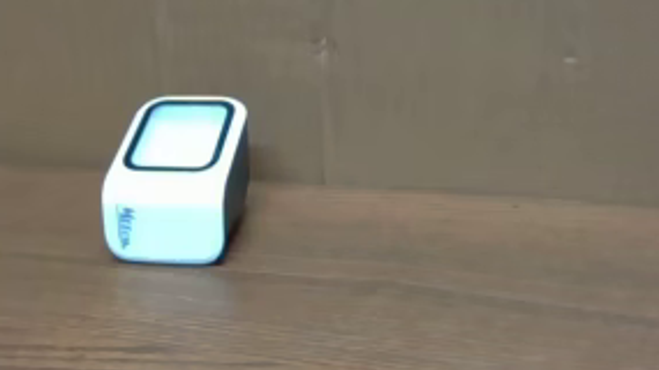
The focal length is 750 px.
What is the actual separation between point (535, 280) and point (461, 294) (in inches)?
2.10

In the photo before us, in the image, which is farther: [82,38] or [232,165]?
[82,38]

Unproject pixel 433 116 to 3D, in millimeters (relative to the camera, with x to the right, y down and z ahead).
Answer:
(84, -55, 616)

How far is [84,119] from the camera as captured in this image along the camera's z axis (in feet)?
2.31

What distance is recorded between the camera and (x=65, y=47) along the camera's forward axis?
0.68 meters

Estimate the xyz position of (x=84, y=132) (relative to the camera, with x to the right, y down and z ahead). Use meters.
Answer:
(-0.234, -0.050, 0.708)

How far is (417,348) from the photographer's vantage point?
0.43 metres

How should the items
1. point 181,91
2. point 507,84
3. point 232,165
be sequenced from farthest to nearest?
point 181,91, point 507,84, point 232,165

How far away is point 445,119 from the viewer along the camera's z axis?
2.017 ft

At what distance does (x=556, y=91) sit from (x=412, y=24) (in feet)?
0.40

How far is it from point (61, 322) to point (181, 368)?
3.89 inches

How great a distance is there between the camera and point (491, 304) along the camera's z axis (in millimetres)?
476

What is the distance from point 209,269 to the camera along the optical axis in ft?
1.72

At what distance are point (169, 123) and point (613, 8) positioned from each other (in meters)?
0.34

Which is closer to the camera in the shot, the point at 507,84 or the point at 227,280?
the point at 227,280

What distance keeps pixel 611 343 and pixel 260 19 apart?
0.37 meters

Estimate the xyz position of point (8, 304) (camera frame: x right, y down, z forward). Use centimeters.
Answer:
(-21.4, 7.9, 48.7)

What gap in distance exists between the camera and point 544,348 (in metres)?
0.43

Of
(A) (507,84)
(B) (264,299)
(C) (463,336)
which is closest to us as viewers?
(C) (463,336)

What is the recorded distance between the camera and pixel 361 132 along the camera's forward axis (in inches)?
25.09

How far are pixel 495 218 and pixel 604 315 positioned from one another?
14.3cm

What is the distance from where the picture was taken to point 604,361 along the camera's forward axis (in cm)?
42.0

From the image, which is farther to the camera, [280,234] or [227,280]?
[280,234]
